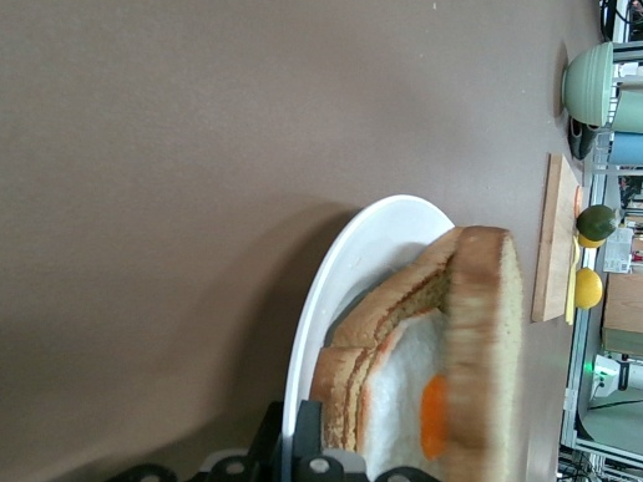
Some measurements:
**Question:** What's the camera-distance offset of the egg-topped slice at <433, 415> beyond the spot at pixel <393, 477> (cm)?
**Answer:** 7.5 centimeters

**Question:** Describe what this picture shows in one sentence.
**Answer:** A sideways view of a table with bread and a fried egg on a white plate, a black gripper at the bottom edge, and a board, fruit and bowls near the right side.

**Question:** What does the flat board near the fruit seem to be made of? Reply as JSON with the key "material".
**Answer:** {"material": "wood"}

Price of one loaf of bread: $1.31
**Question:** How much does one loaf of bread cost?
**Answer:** $1.31

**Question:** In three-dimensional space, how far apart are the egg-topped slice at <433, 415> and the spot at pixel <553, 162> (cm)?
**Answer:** 59.9 centimeters

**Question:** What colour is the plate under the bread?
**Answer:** White

